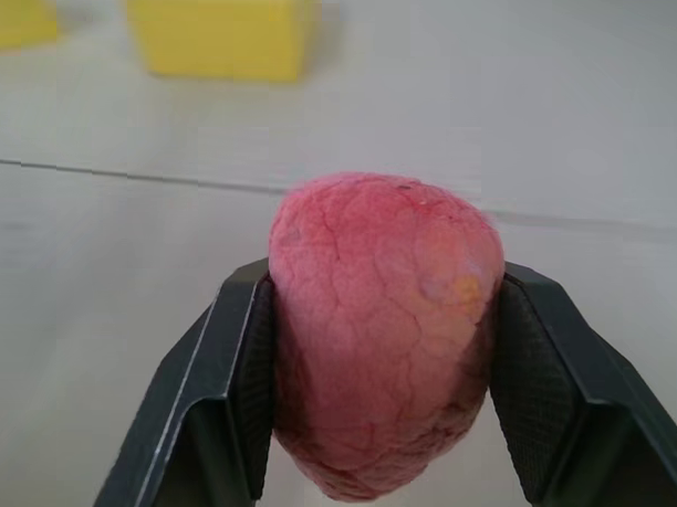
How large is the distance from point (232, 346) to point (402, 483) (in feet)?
0.135

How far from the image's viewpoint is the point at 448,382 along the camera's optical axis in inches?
2.78

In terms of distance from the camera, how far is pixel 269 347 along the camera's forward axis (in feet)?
0.241

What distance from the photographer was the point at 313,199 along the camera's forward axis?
80 millimetres

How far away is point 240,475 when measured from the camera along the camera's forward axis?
2.46 inches

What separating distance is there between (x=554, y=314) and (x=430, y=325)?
0.019m

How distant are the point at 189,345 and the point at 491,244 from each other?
0.053 m

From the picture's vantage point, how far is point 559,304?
0.070 m

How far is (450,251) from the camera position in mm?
73

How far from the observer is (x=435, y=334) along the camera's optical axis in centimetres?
6.9

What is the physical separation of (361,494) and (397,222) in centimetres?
4.8

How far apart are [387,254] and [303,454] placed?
37 mm

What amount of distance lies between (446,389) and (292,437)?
2.7cm

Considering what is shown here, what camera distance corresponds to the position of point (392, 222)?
0.074m

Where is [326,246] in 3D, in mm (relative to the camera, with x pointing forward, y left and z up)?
(74, 2, 1)

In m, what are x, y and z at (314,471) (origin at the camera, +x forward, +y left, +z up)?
(0.076, 0.004, -0.038)

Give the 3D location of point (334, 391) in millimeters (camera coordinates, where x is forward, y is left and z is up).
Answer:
(69, 1, -22)

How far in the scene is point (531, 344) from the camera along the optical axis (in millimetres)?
67
